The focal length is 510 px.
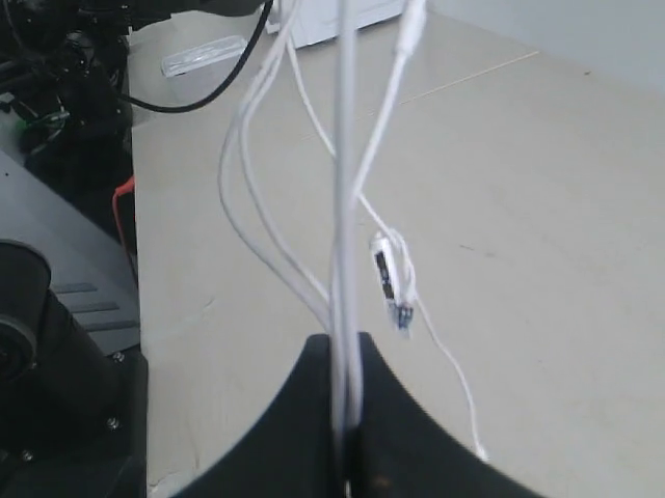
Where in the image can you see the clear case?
[202, 53]

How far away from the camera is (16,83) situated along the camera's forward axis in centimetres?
101.1

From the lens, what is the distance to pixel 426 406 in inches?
16.08

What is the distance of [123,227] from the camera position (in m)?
0.99

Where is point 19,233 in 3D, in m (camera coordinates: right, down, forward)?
(-0.762, 0.012, 1.266)

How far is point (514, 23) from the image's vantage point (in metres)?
0.92

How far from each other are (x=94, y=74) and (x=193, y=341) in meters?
0.73

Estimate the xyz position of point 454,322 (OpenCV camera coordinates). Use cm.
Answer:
(11.2, 8.5, 46.6)

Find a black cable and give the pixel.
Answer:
(200, 105)

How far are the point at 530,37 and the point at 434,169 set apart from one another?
1.307 feet

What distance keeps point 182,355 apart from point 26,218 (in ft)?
3.16

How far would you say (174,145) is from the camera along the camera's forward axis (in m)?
0.91

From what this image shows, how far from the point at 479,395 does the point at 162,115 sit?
2.822ft

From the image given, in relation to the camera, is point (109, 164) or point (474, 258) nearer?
point (474, 258)

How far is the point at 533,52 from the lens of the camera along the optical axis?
87.5cm

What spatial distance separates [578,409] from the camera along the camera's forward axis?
1.247 feet

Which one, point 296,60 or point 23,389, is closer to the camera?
point 23,389

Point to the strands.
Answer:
(345,208)

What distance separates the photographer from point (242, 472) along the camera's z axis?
0.219 feet
